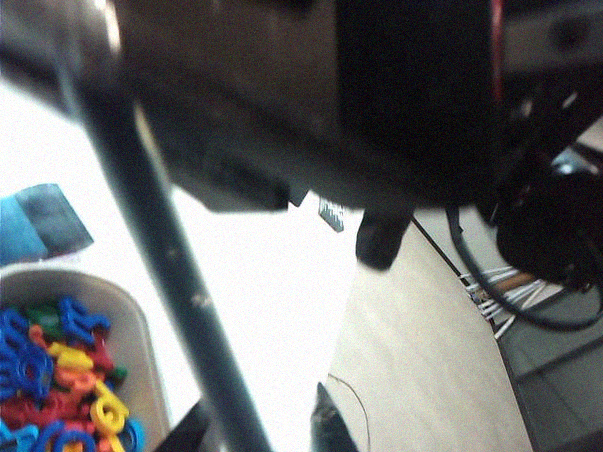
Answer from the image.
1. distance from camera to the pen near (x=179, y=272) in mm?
Approx. 65 mm.
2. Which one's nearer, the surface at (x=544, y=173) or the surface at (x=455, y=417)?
The surface at (x=544, y=173).
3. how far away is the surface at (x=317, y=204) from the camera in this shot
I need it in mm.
Approx. 857 mm.
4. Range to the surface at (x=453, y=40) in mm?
Approx. 81 mm.
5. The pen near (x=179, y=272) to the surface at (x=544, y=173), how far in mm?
Approx. 170 mm.
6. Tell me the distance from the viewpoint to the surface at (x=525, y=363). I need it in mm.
Approx. 3821 mm.
